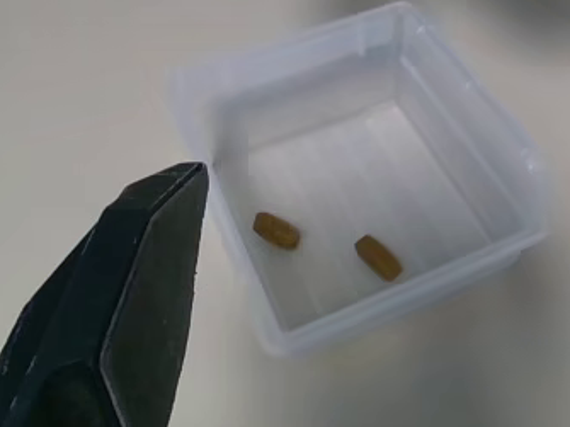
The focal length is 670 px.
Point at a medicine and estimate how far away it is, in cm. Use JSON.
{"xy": [375, 254], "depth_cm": 24.5}
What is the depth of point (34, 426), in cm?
7.0
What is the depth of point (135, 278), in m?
0.089
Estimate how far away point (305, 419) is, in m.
0.212
